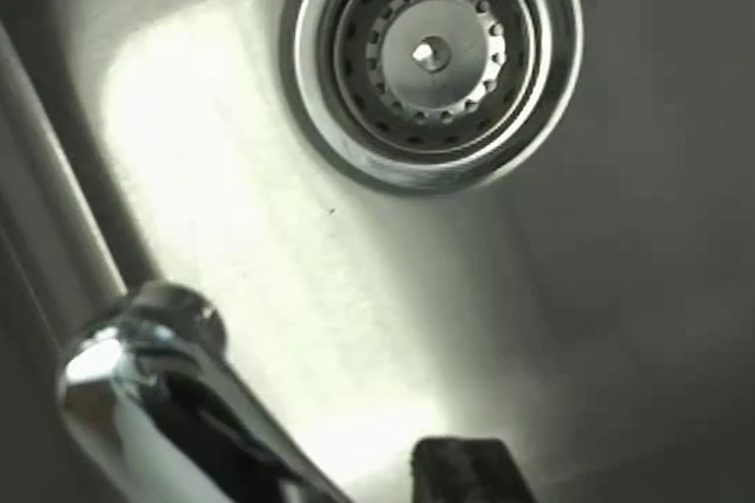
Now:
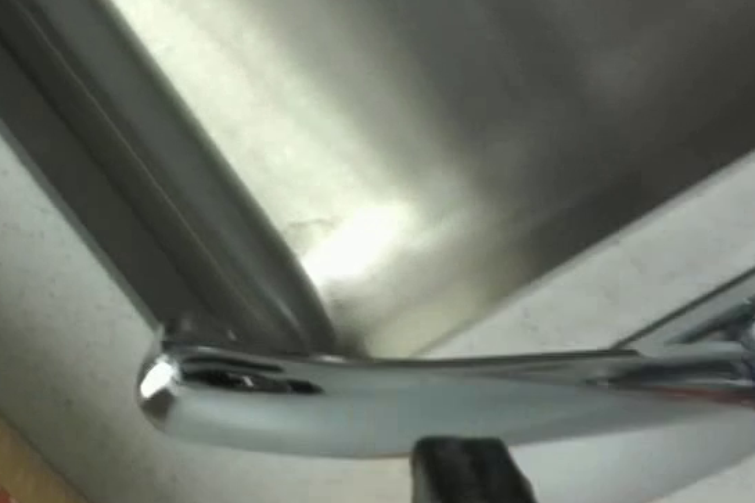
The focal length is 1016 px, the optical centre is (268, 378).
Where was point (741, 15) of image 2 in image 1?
[727, 339]
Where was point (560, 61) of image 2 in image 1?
[527, 337]
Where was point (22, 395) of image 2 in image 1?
out of view
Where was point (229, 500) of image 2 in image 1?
out of view
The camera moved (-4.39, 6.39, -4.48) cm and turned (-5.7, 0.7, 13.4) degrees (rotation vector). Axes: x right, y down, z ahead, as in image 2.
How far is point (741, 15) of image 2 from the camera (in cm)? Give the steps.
Match in image 1: (727, 339)
Lens distortion: small
Corrected for the turn = (727, 339) rotated by (5.7, -0.7, -13.4) degrees = (685, 133)
Shift in y = 133 - 15 = 118 px
Pixels from centre = 133 - 378 = -245 px
Depth = (focal length * move down - pixels from centre * move ahead) / shift = (1016 * 6.39 - (-245) * (-4.48)) / 118 = (6492.24 - 1097.6) / 118 = 5394.64 / 118 = 45.7 cm
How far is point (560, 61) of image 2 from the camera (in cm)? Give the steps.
Match in image 1: (527, 337)
Lens distortion: small
Corrected for the turn = (527, 337) rotated by (5.7, -0.7, -13.4) degrees = (488, 178)
Shift in y = 178 - 61 = 117 px
Pixels from centre = 178 - 378 = -200 px
Depth = (focal length * move down - pixels from centre * move ahead) / shift = (1016 * 6.39 - (-200) * (-4.48)) / 117 = (6492.24 - 896) / 117 = 5596.24 / 117 = 47.8 cm
